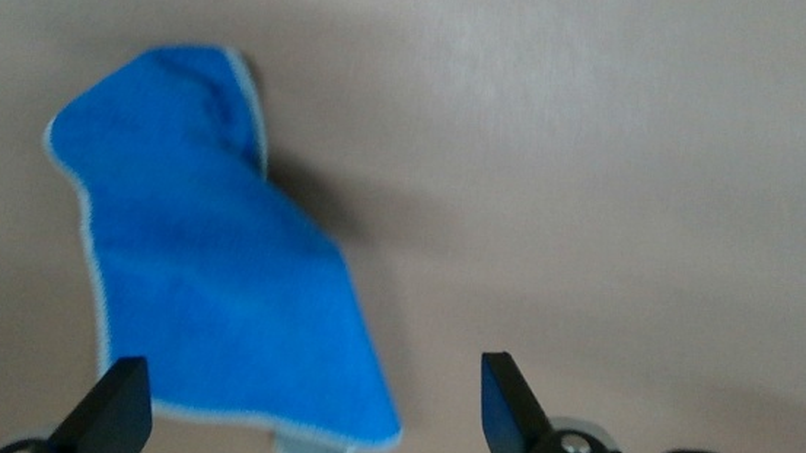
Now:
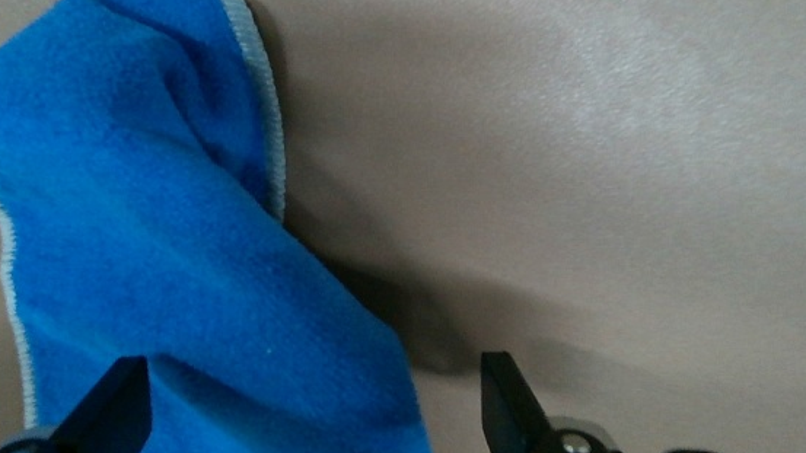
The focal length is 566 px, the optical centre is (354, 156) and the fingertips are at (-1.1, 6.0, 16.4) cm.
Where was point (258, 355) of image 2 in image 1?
[262, 259]
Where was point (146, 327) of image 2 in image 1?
[192, 250]
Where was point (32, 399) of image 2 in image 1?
[104, 308]
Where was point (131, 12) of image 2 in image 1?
[179, 66]
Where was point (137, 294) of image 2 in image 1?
[185, 231]
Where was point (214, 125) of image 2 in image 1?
[227, 130]
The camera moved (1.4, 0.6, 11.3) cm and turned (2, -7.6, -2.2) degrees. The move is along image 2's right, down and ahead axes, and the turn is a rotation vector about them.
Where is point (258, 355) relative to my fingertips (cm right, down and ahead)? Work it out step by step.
In image 1: (262, 259)
Lens distortion: small
Corrected for the turn = (262, 259) rotated by (-2, 7.6, 2.2) degrees = (333, 276)
Disparity in y = 276 - 355 = -79 px
Pixels from centre = 276 - 156 = 120 px
Depth = (focal length * move down - pixels from centre * move ahead) / disparity = (566 * 0.6 - 120 * 11.3) / (-79) = (339.6 - 1356) / (-79) = -1016.4 / (-79) = 12.9 cm
Right of the camera = (x - centre x) * depth / focal length = (258 - 354) * 12.9 / 566 = -2.2 cm
Down from the camera = (y - centre y) * depth / focal length = (355 - 156) * 12.9 / 566 = 4.5 cm
From the fingertips = (right, down, depth) - fingertips = (-2.2, 4.5, 12.9) - (-1.1, 6.0, 16.4) = (-1.1, -1.5, -3.5) cm
Between the fingers? no
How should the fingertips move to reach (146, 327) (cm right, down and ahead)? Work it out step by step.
In image 1: (192, 250)
Lens distortion: small
Corrected for the turn = (192, 250) rotated by (-2, 7.6, 2.2) degrees = (266, 263)
Disparity in x = 266 - 146 = 120 px
Pixels from centre = 266 - 354 = -88 px
Depth = (focal length * move right - pixels from centre * move ahead) / disparity = (566 * 1.4 - (-88) * 11.3) / 120 = (792.4 - (-994.4)) / 120 = 1786.8 / 120 = 14.9 cm
Right of the camera = (x - centre x) * depth / focal length = (146 - 354) * 14.9 / 566 = -5.5 cm
Down from the camera = (y - centre y) * depth / focal length = (327 - 156) * 14.9 / 566 = 4.5 cm
From the fingertips = (right, down, depth) - fingertips = (-5.5, 4.5, 14.9) - (-1.1, 6.0, 16.4) = (-4.4, -1.5, -1.5) cm
Between the fingers? maybe
